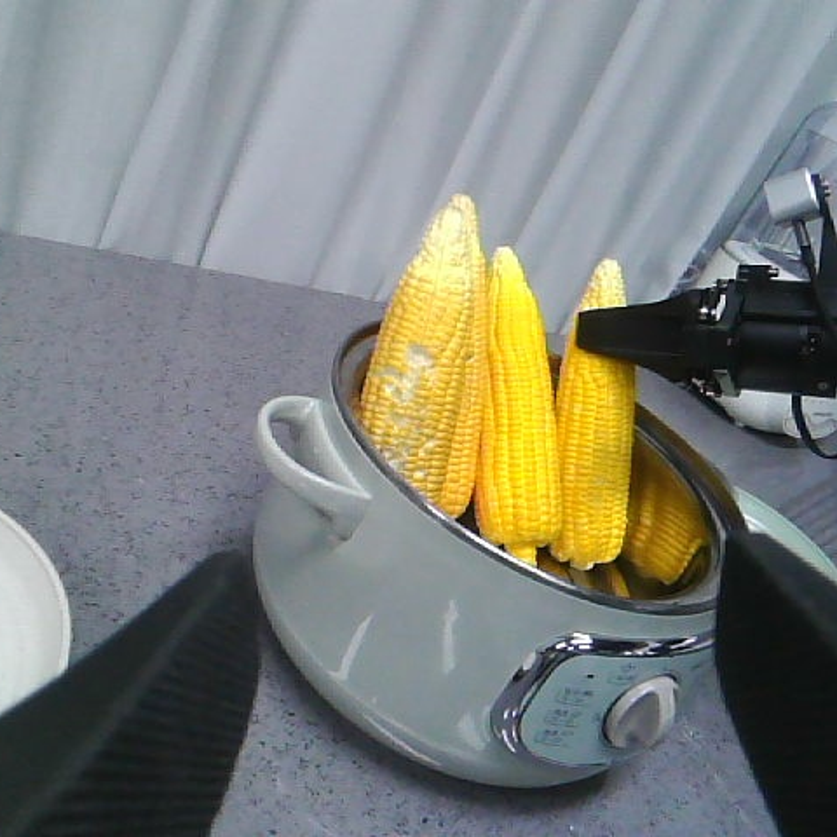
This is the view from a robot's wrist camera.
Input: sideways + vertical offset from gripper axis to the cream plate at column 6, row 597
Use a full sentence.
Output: Aligning the claw with the cream plate at column 6, row 597 in the gripper's frame takes 20.1 cm to the left and 15.0 cm down.
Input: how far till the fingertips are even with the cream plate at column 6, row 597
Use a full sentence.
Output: Along the tool axis, the cream plate at column 6, row 597 sits beyond the tool tip by 21.5 cm.
